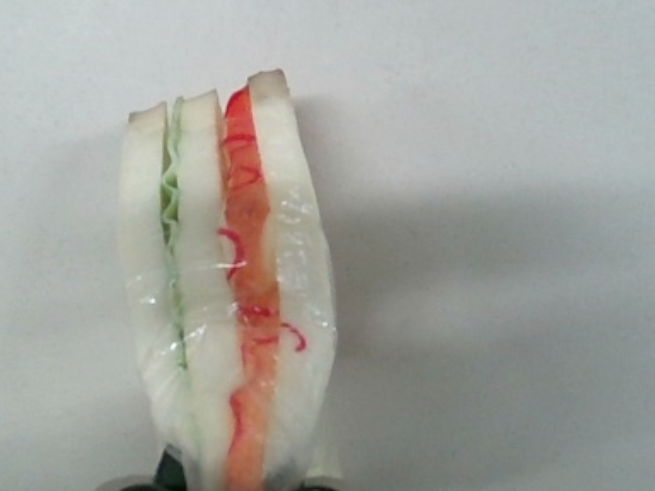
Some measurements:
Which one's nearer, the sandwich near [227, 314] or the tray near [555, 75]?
The sandwich, by the look of it.

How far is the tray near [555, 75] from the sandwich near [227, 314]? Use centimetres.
They're about 15.9 cm apart.

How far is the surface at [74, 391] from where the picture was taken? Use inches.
It's roughly 9.5 in from the lens.

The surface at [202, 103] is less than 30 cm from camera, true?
yes

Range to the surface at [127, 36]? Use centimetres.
Roughly 21.9 cm from the viewpoint.

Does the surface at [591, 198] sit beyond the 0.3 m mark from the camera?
no

